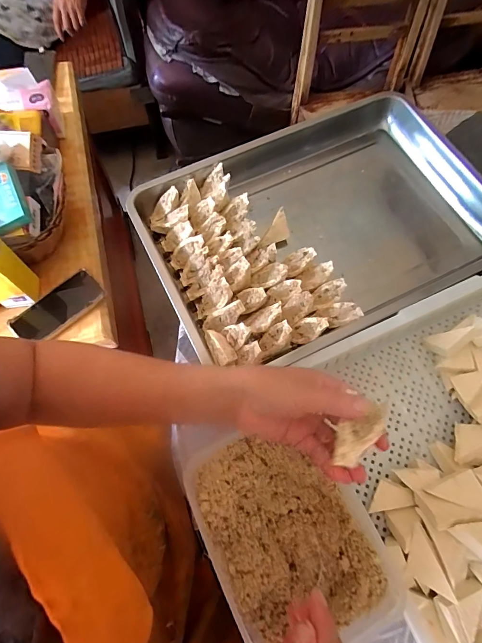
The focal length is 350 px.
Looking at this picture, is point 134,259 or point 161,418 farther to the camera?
point 134,259

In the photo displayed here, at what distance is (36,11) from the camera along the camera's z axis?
1239mm

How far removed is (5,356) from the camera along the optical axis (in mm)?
306

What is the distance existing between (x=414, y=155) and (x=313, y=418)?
545mm

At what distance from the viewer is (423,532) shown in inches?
13.64

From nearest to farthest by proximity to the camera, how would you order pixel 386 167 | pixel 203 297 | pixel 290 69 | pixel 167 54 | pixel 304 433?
pixel 304 433 → pixel 203 297 → pixel 386 167 → pixel 167 54 → pixel 290 69

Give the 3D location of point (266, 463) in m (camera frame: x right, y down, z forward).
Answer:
(0.027, 0.148, 0.357)

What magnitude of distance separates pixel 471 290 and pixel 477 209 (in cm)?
18.3

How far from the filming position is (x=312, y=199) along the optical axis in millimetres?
581

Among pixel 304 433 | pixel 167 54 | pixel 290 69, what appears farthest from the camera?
pixel 290 69

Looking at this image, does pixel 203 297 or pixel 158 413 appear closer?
pixel 158 413

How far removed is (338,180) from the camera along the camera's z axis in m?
0.597

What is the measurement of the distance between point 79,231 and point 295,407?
2.089ft

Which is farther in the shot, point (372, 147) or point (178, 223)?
point (372, 147)

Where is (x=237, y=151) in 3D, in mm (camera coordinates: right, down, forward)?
(-5, -268, 572)

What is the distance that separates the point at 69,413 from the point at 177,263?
270 millimetres

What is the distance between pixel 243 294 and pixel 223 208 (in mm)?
152

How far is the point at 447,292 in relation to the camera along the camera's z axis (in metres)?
0.459

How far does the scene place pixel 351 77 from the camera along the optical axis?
4.228 feet

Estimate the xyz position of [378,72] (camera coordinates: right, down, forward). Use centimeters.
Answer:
(48.5, -86.8, 127.1)

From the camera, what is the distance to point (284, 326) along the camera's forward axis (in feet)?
1.452

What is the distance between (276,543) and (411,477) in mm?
168

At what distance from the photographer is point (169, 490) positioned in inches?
17.41
